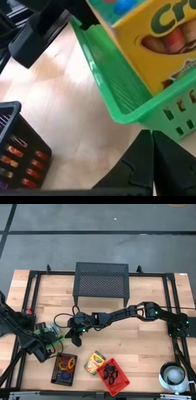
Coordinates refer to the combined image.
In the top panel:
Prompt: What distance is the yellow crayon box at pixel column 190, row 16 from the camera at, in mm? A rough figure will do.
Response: 89 millimeters

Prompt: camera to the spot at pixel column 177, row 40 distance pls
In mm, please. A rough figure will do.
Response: 95 millimeters

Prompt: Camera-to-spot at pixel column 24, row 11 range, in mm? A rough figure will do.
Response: 390 millimeters

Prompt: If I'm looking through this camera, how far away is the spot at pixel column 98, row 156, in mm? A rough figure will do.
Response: 166 millimeters

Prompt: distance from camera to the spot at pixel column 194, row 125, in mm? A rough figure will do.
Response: 130 millimeters

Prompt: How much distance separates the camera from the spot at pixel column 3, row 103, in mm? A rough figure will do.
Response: 171 millimeters

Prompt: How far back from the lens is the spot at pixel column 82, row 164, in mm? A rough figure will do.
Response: 170 millimeters

